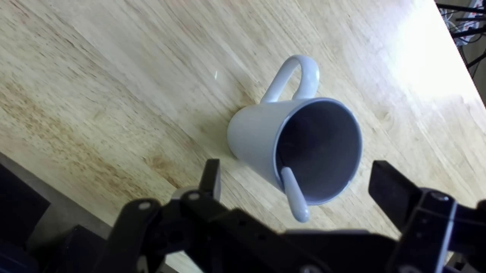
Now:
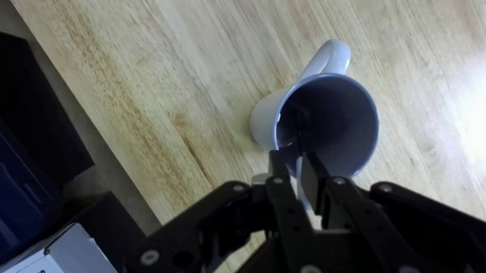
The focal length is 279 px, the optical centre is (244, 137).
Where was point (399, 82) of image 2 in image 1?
[349, 63]
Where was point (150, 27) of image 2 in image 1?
[95, 75]
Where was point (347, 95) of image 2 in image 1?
[325, 109]
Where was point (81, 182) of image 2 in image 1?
[42, 226]
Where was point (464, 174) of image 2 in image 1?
[414, 127]
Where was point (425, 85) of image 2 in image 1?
[371, 59]
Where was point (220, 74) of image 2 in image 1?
[185, 104]
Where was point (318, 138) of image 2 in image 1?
[298, 142]
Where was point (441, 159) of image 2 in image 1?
[395, 121]
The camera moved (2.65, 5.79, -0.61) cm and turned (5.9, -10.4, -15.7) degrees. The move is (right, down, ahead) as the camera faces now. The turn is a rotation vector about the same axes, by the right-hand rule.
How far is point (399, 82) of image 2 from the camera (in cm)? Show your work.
Match in image 1: (349, 63)
Lens distortion: small
Corrected for the turn = (349, 63) rotated by (-5.9, 10.4, 15.7) degrees = (423, 128)
Shift in y = 128 - 82 = 46 px
Pixels from centre = 128 - 137 = -9 px
Depth = (focal length * move down - pixels from centre * move ahead) / shift = (279 * 5.79 - (-9) * (-0.61)) / 46 = (1615.41 - 5.49) / 46 = 1609.92 / 46 = 35.0 cm
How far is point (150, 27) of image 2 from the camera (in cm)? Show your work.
Match in image 1: (95, 75)
Lens distortion: small
Corrected for the turn = (95, 75) rotated by (-5.9, 10.4, 15.7) degrees = (173, 80)
Shift in y = 80 - 27 = 53 px
Pixels from centre = 80 - 137 = -57 px
Depth = (focal length * move down - pixels from centre * move ahead) / shift = (279 * 5.79 - (-57) * (-0.61)) / 53 = (1615.41 - 34.77) / 53 = 1580.64 / 53 = 29.8 cm
